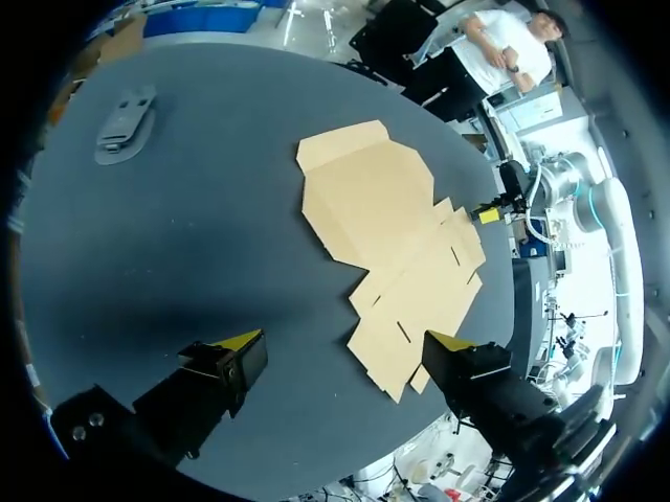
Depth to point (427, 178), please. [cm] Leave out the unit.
37.5
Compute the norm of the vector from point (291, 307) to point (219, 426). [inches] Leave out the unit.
6.2
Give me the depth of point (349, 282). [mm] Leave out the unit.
256
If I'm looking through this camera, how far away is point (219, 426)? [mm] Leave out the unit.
150
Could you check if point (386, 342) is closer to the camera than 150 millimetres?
No
